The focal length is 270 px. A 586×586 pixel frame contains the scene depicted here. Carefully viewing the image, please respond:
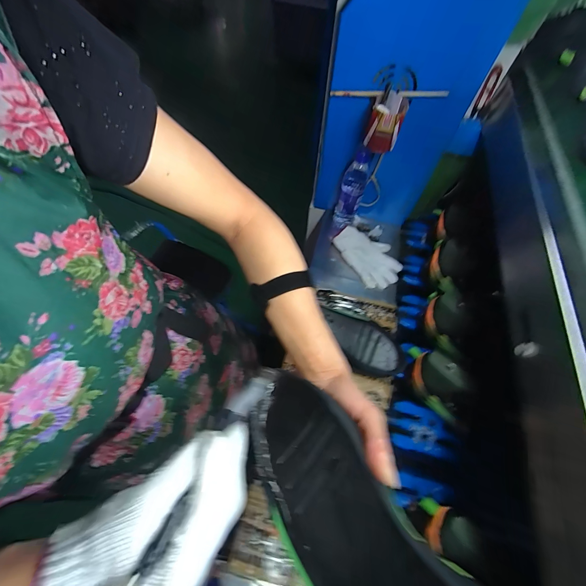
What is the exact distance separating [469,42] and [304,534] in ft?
2.678

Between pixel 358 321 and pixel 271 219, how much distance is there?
14.11 inches

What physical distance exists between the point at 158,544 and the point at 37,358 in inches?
5.84

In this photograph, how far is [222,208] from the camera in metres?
0.292

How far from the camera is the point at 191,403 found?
41.1 cm

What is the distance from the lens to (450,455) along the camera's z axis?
583 millimetres

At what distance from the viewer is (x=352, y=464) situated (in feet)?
0.719

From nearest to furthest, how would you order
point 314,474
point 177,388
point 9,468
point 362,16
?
point 9,468
point 314,474
point 177,388
point 362,16

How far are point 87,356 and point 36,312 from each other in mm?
46

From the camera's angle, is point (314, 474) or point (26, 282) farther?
point (314, 474)

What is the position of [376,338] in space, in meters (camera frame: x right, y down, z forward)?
(0.186, 0.101, 0.602)

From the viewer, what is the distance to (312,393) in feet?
0.865

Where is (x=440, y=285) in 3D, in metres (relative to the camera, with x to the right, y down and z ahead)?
(0.383, -0.018, 0.706)

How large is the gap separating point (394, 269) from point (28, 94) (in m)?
0.720

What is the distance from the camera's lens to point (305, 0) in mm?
1985

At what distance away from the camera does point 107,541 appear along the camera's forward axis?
0.623ft

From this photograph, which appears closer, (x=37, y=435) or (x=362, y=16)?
(x=37, y=435)

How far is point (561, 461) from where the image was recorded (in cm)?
47.5

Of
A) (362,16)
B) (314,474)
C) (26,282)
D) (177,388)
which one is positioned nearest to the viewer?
(26,282)

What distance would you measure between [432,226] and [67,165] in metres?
0.879

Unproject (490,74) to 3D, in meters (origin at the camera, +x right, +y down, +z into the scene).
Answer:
(0.375, -0.414, 0.515)

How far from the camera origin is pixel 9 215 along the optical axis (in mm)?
146

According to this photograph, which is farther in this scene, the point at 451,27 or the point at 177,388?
the point at 451,27
